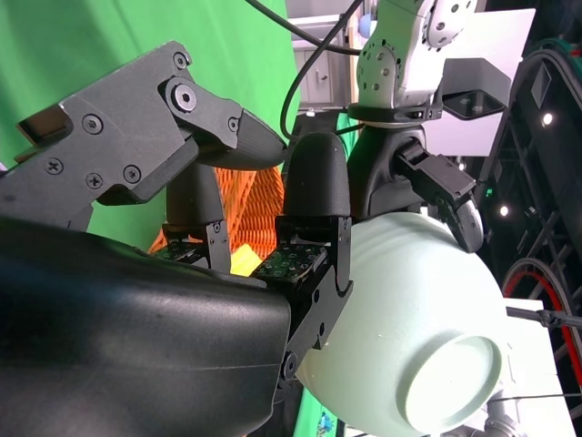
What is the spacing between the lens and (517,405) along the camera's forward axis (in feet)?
4.967

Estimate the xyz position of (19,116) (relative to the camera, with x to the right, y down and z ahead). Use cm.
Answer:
(-16.3, -6.0, 20.7)

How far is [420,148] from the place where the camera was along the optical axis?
0.285 m

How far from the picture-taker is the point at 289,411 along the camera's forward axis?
776 mm

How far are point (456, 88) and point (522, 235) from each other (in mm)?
6261

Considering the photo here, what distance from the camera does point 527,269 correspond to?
496.2 centimetres

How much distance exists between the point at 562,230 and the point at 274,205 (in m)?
5.151

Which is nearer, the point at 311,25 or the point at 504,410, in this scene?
the point at 504,410

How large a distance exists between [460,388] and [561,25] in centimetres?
526.1

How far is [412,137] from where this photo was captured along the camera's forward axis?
0.942 feet

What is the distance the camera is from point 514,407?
4.885 feet

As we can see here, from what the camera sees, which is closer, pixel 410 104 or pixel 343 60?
pixel 410 104

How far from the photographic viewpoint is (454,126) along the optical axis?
9.149ft

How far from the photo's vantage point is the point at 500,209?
18.354 feet

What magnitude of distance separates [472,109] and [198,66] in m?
0.300

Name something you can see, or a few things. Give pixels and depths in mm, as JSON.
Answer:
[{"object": "bowl", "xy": [410, 337], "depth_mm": 232}]

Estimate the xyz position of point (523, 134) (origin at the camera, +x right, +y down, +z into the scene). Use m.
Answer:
(3.394, -1.241, 5.208)

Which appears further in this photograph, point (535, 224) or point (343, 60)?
point (535, 224)
